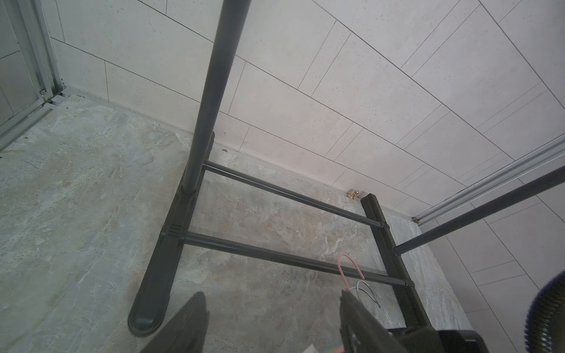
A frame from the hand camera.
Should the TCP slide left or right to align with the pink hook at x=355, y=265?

right

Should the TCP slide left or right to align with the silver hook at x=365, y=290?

right

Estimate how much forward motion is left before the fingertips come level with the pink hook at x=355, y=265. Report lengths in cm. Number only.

25

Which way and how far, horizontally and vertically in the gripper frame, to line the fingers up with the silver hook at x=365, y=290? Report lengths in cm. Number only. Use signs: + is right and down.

[21, 31]

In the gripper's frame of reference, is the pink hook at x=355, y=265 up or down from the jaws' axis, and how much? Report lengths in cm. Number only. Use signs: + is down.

26

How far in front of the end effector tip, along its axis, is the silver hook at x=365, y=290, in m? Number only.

0.24

